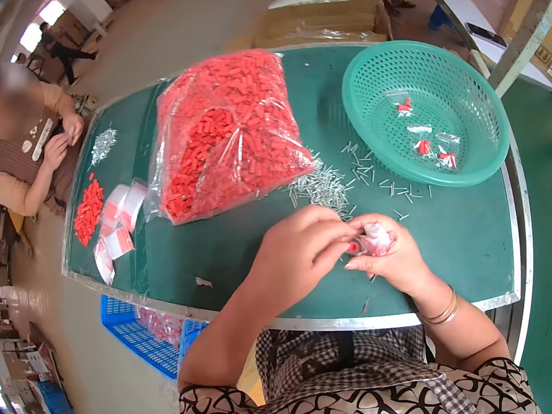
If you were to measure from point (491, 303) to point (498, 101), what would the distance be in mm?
343

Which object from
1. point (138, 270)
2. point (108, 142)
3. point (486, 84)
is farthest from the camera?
point (108, 142)

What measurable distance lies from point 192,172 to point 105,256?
0.295m

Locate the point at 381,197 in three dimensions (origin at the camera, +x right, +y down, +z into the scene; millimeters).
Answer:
(164, -15, 344)

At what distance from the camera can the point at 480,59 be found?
0.330 m

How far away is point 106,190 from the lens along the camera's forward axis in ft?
1.651

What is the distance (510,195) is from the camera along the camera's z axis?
0.276m

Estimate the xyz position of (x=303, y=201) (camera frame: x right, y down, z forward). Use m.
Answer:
(0.043, -0.009, 0.375)

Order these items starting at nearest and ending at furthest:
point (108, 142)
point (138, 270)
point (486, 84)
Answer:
point (486, 84) < point (138, 270) < point (108, 142)

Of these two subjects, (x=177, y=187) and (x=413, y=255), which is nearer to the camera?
(x=413, y=255)

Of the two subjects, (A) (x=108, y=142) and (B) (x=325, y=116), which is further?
(A) (x=108, y=142)

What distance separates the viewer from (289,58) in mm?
475

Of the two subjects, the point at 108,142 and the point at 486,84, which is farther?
the point at 108,142

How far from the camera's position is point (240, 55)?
38.6cm

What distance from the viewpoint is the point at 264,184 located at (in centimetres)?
37.1

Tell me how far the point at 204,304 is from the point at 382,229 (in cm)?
30.5

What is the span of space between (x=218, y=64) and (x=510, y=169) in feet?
1.988

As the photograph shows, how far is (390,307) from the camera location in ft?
0.994

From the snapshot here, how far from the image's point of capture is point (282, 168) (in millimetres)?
364

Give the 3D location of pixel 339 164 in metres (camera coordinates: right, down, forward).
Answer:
(0.102, -0.069, 0.370)

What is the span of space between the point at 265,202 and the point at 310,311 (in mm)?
188

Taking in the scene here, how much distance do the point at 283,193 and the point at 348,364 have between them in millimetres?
304

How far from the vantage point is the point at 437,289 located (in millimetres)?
234
